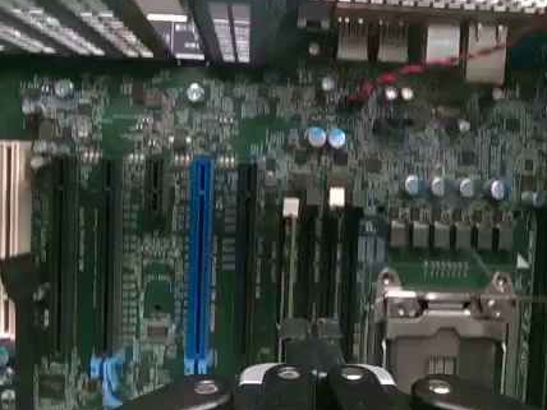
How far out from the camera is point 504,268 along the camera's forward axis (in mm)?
239

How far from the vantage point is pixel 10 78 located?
0.22 metres

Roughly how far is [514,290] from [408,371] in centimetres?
6.4

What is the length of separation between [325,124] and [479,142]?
74 mm

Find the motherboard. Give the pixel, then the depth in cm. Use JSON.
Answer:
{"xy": [134, 119], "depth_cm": 22.5}

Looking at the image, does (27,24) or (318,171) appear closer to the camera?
(27,24)

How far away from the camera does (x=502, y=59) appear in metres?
0.20

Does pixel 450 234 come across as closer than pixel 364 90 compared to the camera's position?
No

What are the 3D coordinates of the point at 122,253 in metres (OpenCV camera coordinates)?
(-0.068, 0.022, 0.229)

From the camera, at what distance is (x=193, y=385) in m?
0.10

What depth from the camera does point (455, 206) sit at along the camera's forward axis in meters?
0.23

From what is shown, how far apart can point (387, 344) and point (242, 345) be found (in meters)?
0.07

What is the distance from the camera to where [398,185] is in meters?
0.23

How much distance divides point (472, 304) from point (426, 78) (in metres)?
0.11

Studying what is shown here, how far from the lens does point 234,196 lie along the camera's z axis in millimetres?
231

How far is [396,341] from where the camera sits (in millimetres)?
237

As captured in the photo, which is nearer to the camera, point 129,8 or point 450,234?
point 129,8

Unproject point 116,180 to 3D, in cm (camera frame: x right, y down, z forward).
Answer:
(-6.8, -1.1, 22.2)
